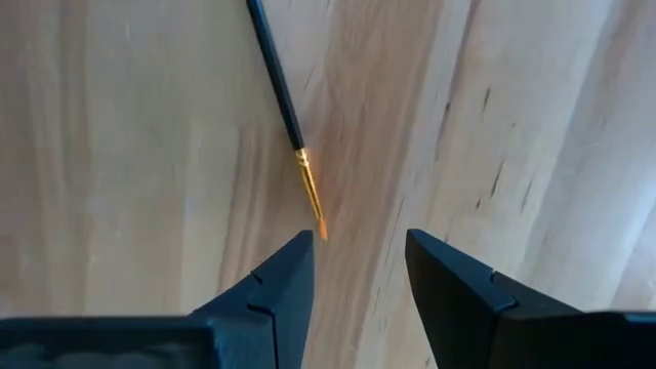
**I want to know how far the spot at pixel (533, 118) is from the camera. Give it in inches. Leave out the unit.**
4.7

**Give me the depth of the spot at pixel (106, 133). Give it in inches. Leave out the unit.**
4.6

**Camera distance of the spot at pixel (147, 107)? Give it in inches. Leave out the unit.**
4.5

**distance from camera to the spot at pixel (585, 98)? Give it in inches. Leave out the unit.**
4.6

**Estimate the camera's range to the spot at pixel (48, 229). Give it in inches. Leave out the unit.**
5.0

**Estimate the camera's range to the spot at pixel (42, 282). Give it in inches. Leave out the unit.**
5.2

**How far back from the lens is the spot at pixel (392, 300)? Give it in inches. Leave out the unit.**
5.4

